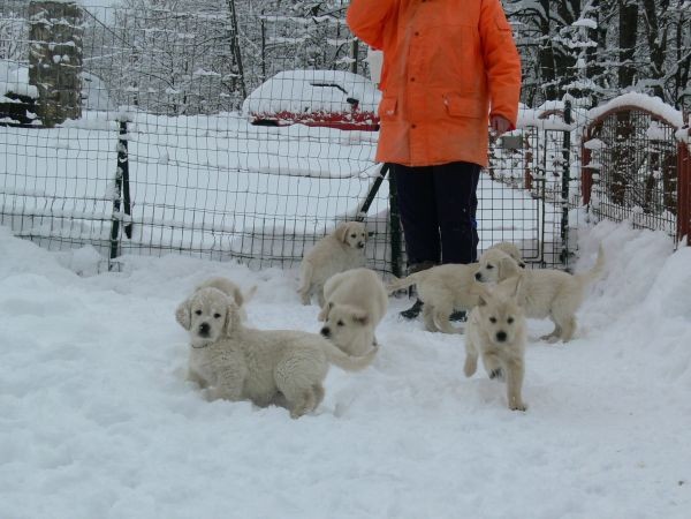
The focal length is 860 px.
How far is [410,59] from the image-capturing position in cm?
612

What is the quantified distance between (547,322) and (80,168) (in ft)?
22.3

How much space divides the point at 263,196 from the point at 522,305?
4.65m

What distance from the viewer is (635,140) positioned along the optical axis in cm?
738

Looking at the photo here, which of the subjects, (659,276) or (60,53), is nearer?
(659,276)

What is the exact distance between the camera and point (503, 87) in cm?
598

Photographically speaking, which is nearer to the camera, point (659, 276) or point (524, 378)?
point (524, 378)

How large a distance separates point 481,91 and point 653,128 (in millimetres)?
1654

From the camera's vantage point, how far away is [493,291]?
4.73 metres

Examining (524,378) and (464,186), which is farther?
(464,186)

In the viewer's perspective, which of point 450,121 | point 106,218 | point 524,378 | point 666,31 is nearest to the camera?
point 524,378

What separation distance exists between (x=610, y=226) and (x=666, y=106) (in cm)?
119

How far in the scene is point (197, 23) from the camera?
28.7ft

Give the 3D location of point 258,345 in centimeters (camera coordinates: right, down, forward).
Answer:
(-44, 43, 431)

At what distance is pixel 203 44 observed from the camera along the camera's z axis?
10734mm

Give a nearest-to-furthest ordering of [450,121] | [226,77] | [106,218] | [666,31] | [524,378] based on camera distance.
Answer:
[524,378] < [450,121] < [106,218] < [226,77] < [666,31]

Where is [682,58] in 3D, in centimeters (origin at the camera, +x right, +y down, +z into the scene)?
(577, -344, 1464)

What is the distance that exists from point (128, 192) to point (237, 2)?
16870 mm

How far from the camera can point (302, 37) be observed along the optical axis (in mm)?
11898

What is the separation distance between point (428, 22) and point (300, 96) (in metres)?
4.11

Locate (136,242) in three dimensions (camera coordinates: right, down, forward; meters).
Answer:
(-1.85, -0.15, 7.55)

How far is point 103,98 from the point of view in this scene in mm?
7906

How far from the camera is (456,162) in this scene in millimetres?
6094
